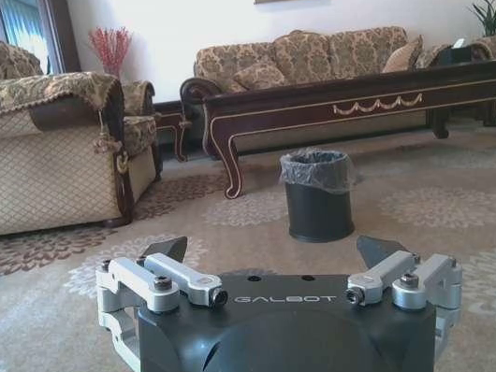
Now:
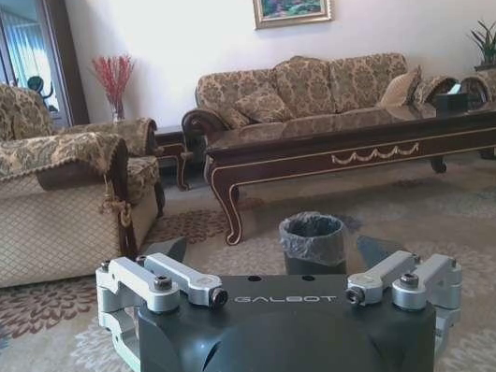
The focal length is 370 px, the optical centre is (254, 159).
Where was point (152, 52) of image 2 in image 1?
[149, 26]
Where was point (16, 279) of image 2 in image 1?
[9, 225]
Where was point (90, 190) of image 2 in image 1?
[85, 133]
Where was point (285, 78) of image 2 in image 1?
[285, 51]
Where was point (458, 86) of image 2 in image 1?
[461, 41]
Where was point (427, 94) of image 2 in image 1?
[428, 63]
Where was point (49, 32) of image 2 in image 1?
[44, 2]
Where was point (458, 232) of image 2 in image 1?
[463, 179]
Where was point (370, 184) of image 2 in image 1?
[371, 149]
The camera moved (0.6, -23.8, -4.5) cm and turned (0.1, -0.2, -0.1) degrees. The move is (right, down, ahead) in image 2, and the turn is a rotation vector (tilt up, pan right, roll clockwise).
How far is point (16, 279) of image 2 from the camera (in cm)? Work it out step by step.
In image 1: (9, 225)
Lens distortion: small
Corrected for the turn = (9, 225) rotated by (-0.1, 0.2, 0.1) degrees = (11, 225)
Shift in y = 225 - 279 = -54 px
Pixels from centre = 225 - 159 = 66 px
Depth = (focal length × move down - pixels from centre × move ahead) / shift = (370 × (-23.8) - 66 × (-4.5)) / (-54) = (-8806 - (-297)) / (-54) = -8509 / (-54) = 157.6 cm
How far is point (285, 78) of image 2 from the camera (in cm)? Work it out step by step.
In image 1: (285, 51)
Lens distortion: small
Corrected for the turn = (285, 51) rotated by (-0.1, 0.2, 0.1) degrees = (286, 52)
Shift in y = 52 - 78 = -26 px
Pixels from centre = 52 - 159 = -107 px
Depth = (focal length × move down - pixels from centre × move ahead) / shift = (370 × (-23.8) - (-107) × (-4.5)) / (-26) = (-8806 - 481.5) / (-26) = -9287.5 / (-26) = 357.2 cm
